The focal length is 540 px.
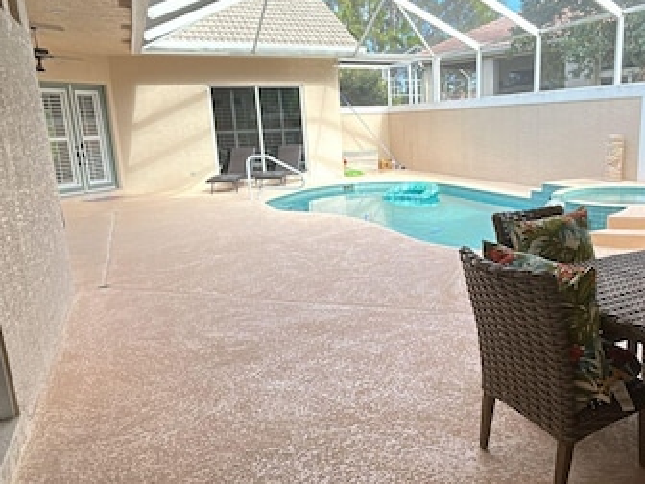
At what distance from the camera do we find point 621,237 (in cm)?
458

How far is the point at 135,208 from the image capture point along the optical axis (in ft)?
28.1

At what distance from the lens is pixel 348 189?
10.5m

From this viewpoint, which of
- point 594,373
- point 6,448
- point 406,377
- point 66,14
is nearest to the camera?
point 594,373

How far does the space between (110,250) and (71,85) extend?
197 inches

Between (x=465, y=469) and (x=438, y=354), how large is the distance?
3.09 ft

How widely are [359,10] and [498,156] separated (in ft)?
12.0

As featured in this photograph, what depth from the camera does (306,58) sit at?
1079cm

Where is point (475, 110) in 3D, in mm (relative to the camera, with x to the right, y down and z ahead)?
(3010, -2569, 10182)

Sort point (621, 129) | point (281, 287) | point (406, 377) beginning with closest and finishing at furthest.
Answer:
point (406, 377), point (281, 287), point (621, 129)

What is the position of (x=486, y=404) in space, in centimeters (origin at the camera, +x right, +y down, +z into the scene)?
(61, 60, 193)

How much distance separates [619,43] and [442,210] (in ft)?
11.9

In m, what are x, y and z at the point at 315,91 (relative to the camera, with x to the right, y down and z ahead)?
(-0.07, -3.06, 11.04)

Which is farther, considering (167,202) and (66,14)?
(167,202)

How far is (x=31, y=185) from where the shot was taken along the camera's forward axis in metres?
3.18

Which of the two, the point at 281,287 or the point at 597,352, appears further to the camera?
the point at 281,287

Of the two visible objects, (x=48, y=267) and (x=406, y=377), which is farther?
(x=48, y=267)

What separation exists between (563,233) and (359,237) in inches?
135

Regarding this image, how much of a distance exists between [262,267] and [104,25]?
412 centimetres

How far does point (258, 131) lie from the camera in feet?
36.6

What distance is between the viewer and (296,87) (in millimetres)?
11026

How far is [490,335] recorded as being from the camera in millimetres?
1792

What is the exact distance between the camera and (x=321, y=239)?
219 inches
